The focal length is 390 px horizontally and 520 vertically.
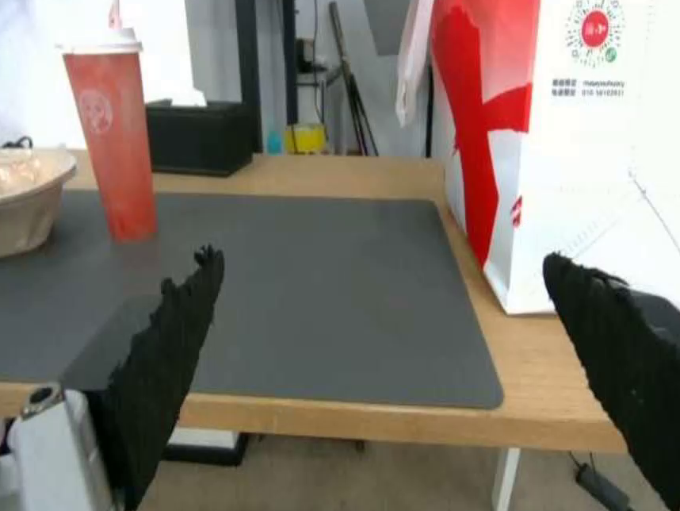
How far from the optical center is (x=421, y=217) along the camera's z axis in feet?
1.902

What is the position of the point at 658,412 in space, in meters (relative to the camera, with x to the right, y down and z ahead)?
(0.068, 0.025, 0.079)

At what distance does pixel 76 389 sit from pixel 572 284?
120 mm

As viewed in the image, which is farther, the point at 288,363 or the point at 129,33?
the point at 129,33

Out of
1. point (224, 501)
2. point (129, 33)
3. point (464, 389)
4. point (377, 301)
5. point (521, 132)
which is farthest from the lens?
point (224, 501)

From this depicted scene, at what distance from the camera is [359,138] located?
2783 millimetres

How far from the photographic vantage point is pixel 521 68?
33.1 centimetres

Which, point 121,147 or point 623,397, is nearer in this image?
point 623,397

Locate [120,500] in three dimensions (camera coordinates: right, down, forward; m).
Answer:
(-0.044, 0.037, 0.077)

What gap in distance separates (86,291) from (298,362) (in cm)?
24.7

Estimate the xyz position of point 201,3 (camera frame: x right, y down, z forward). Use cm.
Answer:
(-32.7, -44.7, 92.4)

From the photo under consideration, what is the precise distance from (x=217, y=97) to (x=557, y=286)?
103.9 cm

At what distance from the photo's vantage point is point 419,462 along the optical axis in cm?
124.7

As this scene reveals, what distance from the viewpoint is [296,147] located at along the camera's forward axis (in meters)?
1.100

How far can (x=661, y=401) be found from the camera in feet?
0.257

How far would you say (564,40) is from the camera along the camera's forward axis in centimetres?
31.8

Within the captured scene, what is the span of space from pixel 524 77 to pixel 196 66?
0.803 metres

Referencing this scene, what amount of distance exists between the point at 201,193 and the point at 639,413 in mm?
676

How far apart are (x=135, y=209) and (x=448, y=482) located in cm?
108.1

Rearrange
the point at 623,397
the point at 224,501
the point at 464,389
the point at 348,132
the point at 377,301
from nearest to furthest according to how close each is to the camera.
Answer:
1. the point at 623,397
2. the point at 464,389
3. the point at 377,301
4. the point at 224,501
5. the point at 348,132

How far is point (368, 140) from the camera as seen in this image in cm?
297.1

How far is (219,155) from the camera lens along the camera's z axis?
746mm

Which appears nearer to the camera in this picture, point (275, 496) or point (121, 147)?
point (121, 147)
